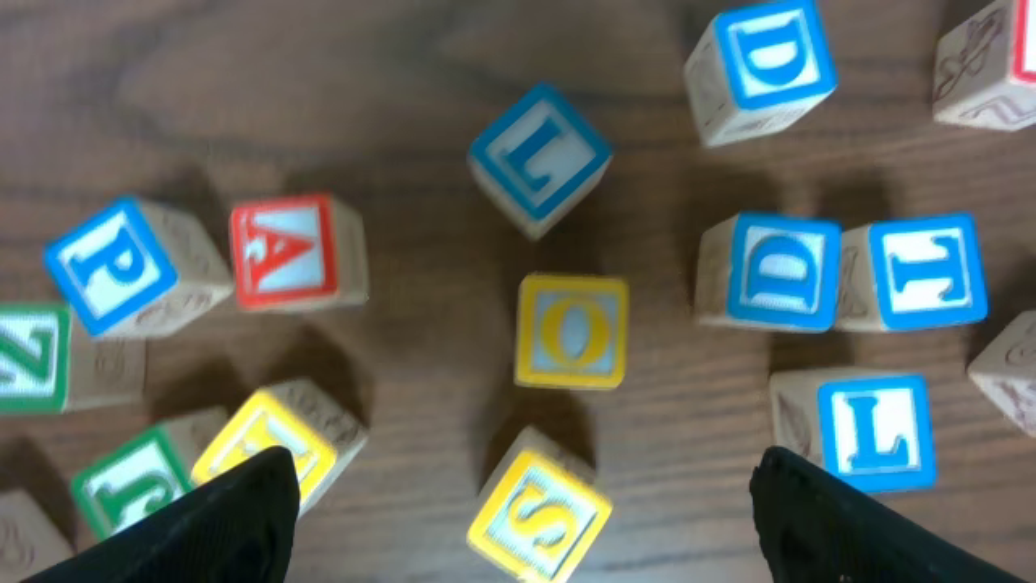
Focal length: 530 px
1. If the robot picked up the blue-edged cube seen at x=541, y=154 and carried it over to the yellow cube seen at x=573, y=308, would it move up or down in the image?
down
2. With the gripper fingers opening to 0.06 m, is the yellow cube seen at x=573, y=308 too wide to fit between them? Write 1 for yes and 0 for no.
0
